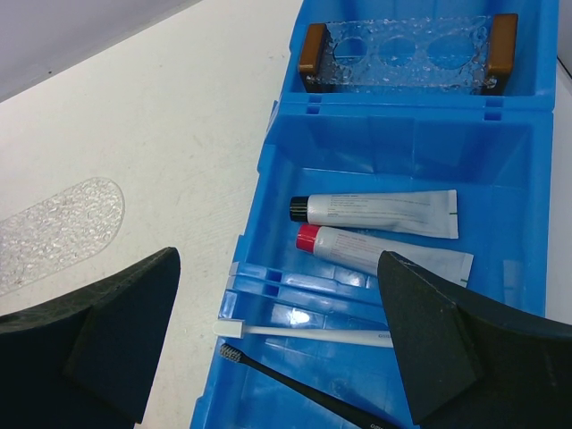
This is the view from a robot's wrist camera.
the blue bin @ <483, 147> side relative to gripper (left/right) - Right
TCP lateral offset to the white toothbrush - 4.3 cm to the left
